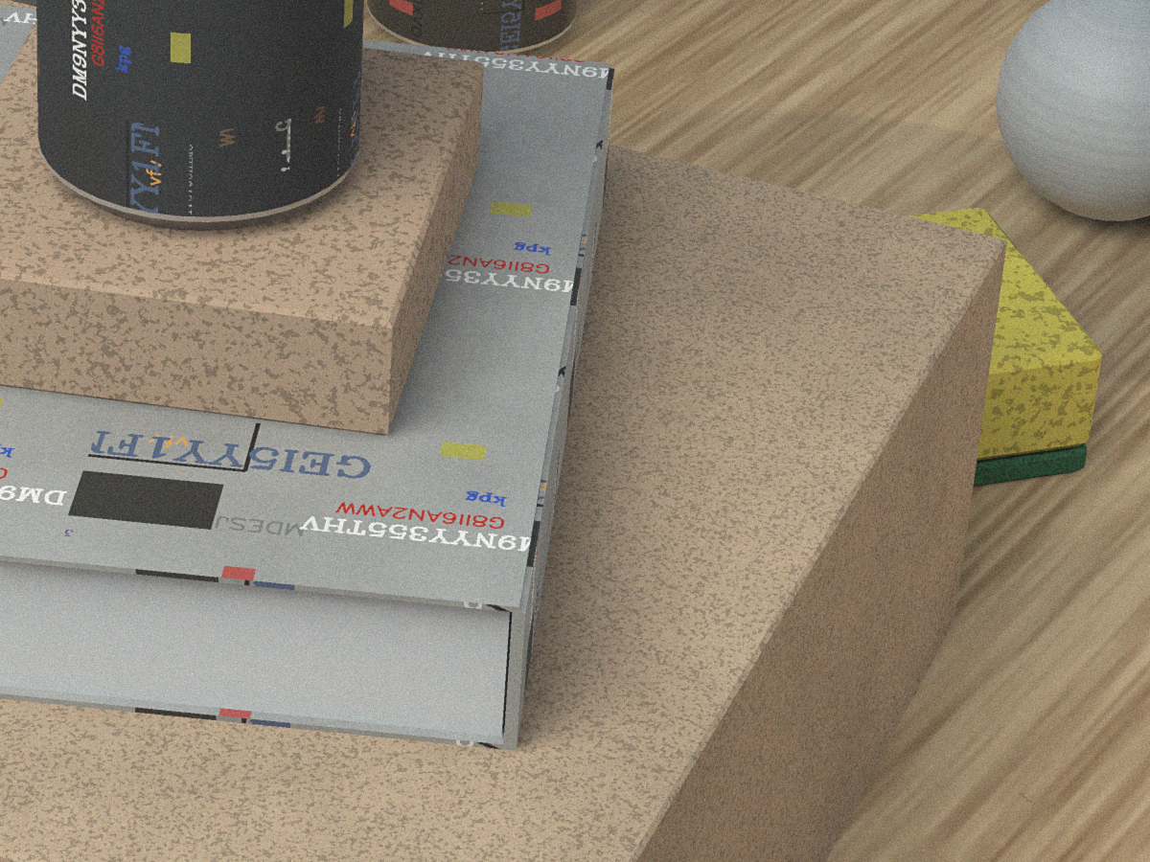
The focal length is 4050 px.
The z-distance from the camera to the box at pixel (245, 293) is 643 millimetres.
In camera coordinates, the point at (961, 121) has a depth of 1000 millimetres.
Measured point to point, the point at (236, 721) and the box at pixel (245, 293) are 68 millimetres apart.
Between the point at (236, 721) and the point at (872, 683), the greater distance from the camera belongs to the point at (872, 683).
